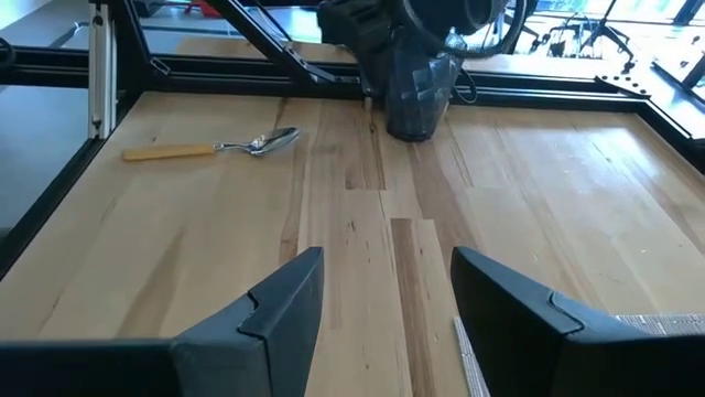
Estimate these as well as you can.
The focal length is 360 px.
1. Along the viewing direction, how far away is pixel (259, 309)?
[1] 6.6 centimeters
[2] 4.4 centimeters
[1]
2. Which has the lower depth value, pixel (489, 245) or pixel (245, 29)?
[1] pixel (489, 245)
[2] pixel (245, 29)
[1]
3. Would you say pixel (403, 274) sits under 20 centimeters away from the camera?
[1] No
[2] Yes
[1]
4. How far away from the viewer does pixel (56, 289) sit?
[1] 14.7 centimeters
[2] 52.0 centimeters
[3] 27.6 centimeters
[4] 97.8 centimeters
[3]
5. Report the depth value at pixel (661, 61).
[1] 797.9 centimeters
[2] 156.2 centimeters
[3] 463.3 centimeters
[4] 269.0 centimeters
[4]
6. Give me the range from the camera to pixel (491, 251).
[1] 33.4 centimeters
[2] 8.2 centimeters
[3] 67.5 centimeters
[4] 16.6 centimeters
[1]
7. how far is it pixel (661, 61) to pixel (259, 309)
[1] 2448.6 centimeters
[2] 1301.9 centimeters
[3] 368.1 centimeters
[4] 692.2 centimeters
[3]
